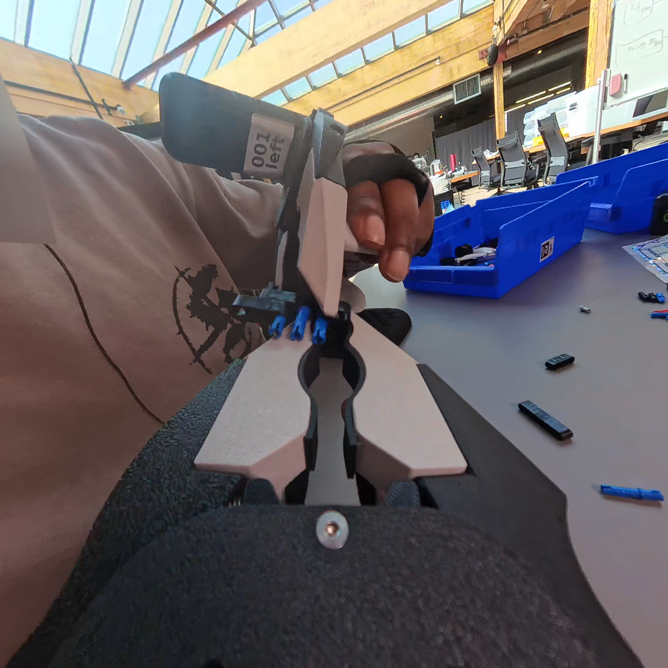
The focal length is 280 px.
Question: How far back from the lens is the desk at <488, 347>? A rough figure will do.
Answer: about 31 cm

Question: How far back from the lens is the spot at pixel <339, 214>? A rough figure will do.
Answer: about 12 cm

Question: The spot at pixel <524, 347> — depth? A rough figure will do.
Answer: about 30 cm

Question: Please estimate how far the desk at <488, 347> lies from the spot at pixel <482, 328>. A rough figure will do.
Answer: about 5 cm

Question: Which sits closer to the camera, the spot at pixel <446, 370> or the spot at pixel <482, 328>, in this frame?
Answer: the spot at pixel <446, 370>

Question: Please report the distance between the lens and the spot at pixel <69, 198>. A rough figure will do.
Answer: about 22 cm

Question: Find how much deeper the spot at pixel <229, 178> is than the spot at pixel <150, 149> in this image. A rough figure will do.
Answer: about 7 cm

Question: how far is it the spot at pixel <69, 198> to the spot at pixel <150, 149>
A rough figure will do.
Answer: about 12 cm

